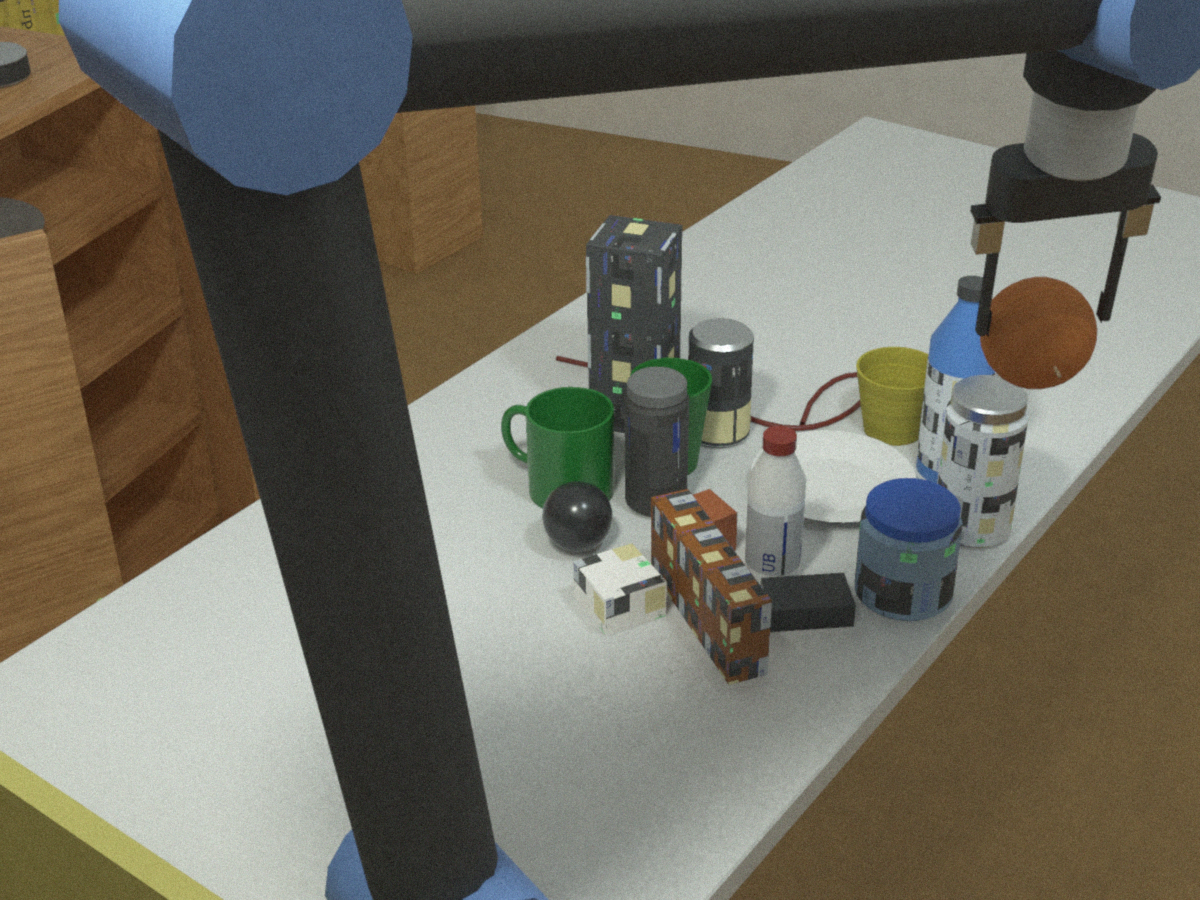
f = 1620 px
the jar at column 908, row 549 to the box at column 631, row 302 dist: 40 centimeters.
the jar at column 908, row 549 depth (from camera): 139 centimeters.
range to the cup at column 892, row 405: 164 centimeters.
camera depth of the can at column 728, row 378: 163 centimeters.
